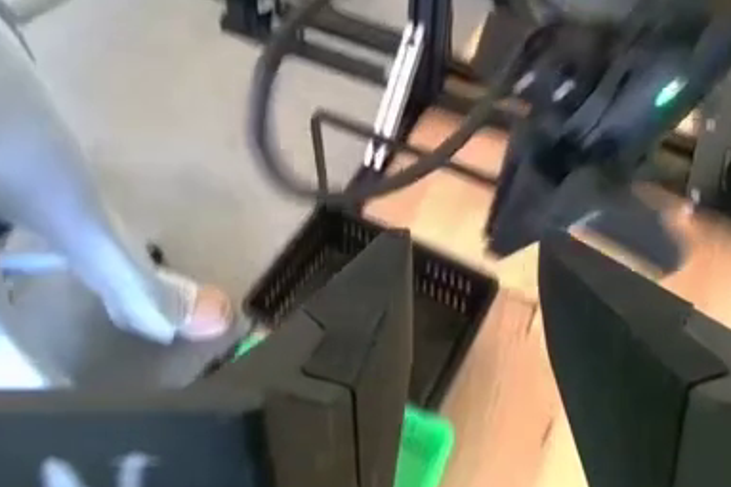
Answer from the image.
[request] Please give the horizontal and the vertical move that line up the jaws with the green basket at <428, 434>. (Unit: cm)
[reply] left 0.4 cm, down 25.2 cm
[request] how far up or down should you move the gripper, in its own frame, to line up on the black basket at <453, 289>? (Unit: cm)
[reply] down 21.4 cm
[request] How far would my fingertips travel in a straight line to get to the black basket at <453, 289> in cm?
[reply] 38.4 cm
